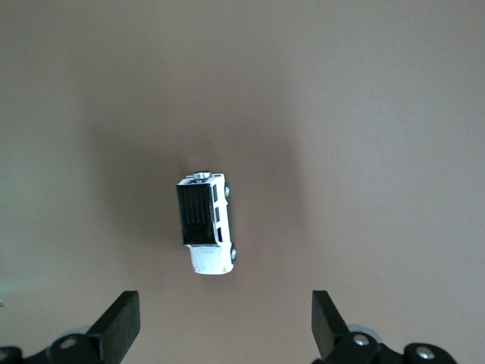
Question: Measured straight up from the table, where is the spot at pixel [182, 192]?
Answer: Its height is 4.6 cm.

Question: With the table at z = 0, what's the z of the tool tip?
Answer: I'd estimate 20.3 cm.

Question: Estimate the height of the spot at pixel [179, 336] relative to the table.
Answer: Its height is 0.0 cm.

